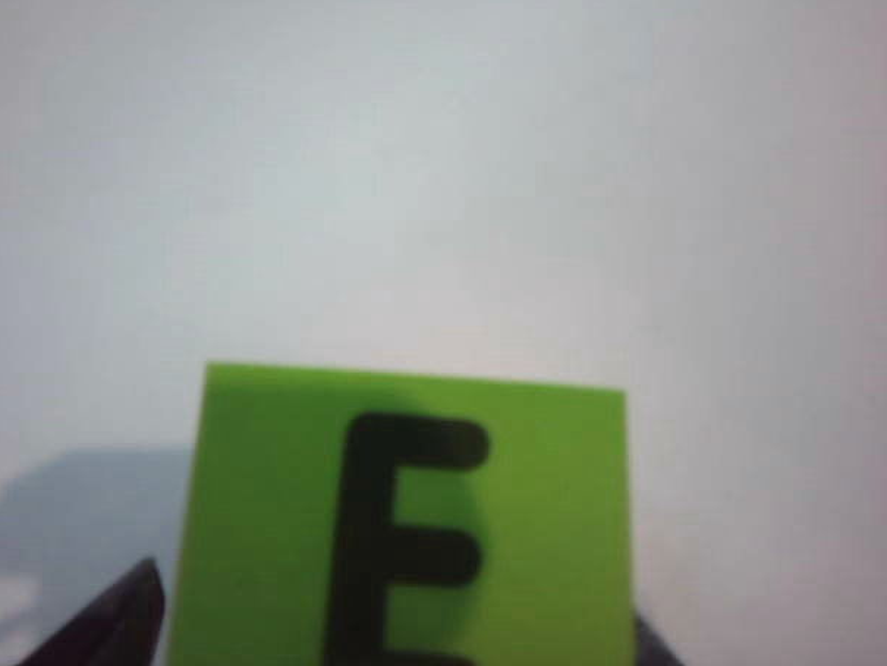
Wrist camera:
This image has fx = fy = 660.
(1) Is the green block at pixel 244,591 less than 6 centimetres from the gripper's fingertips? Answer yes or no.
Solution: Yes
